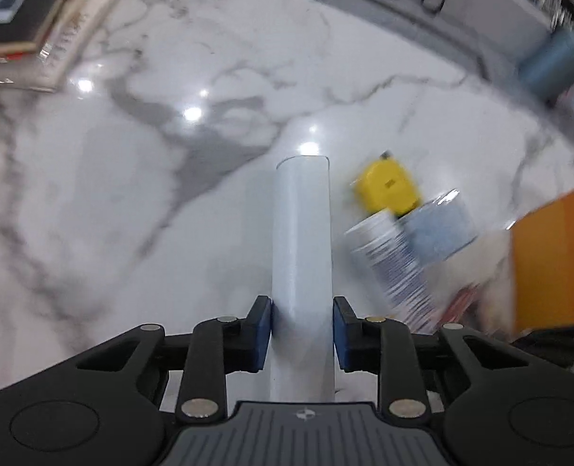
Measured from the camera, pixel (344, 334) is 10.9 cm away.
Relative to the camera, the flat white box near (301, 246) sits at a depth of 13.7 cm.
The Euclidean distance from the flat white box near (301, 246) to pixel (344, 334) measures 4.1 cm.
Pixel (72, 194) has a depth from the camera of 22.9 cm.
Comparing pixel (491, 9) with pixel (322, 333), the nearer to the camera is pixel (322, 333).
